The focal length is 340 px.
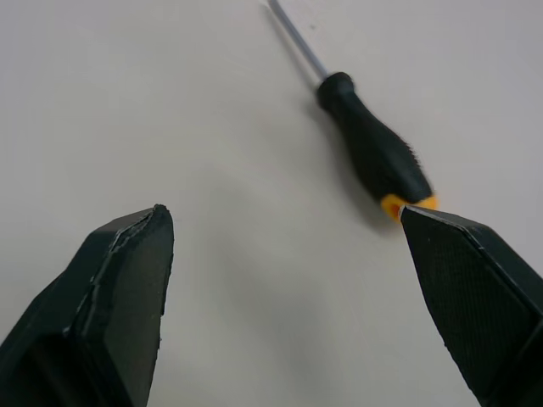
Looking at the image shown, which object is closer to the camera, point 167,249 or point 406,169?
point 167,249

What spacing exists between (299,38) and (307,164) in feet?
0.29

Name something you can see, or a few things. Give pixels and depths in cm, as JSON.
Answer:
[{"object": "small screwdriver", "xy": [373, 156], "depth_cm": 16.3}]

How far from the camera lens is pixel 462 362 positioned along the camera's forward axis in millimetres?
71

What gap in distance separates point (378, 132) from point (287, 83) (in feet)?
0.21

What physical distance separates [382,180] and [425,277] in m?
0.08

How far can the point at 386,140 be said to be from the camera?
0.16 metres

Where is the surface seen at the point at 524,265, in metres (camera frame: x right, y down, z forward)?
(0.047, 0.012, 0.061)

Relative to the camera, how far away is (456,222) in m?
0.07

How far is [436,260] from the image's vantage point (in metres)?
0.08

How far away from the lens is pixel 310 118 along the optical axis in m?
0.18

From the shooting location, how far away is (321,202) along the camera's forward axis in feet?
0.54

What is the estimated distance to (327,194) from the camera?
0.17 meters

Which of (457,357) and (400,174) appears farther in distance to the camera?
(400,174)

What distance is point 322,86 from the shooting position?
18.3cm

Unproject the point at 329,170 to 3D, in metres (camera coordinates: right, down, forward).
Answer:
(0.030, -0.017, 0.172)
